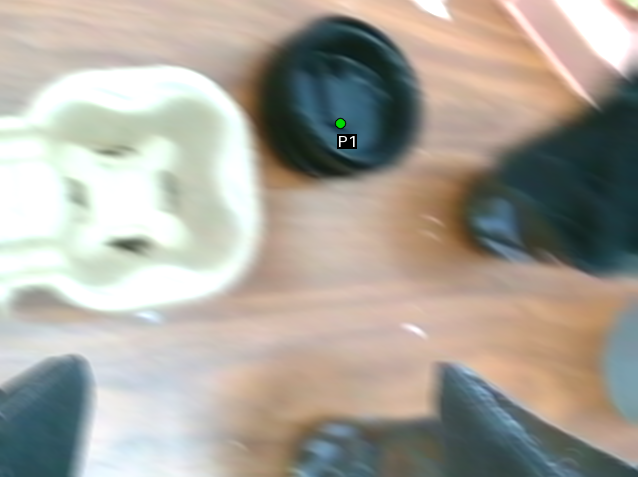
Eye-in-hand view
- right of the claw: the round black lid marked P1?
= yes
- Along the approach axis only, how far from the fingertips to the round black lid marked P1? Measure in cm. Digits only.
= 26.0
